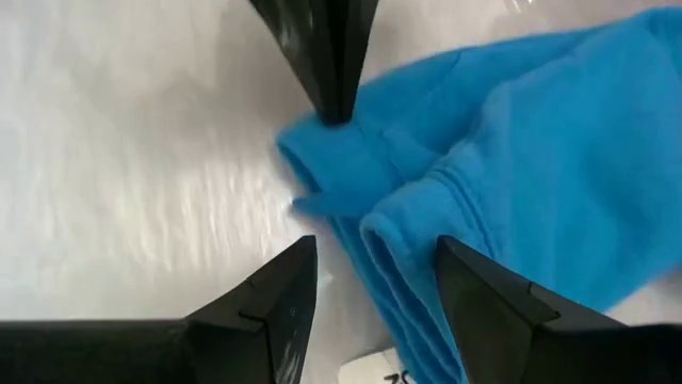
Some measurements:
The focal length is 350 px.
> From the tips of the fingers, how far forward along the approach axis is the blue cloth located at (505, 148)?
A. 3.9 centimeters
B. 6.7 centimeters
A
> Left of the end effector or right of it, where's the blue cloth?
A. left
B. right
B
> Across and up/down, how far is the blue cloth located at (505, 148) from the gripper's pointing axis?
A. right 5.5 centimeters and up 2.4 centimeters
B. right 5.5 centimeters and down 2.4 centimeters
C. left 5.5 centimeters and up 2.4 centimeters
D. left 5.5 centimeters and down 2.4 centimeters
A
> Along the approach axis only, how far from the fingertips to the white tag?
1.6 centimeters.
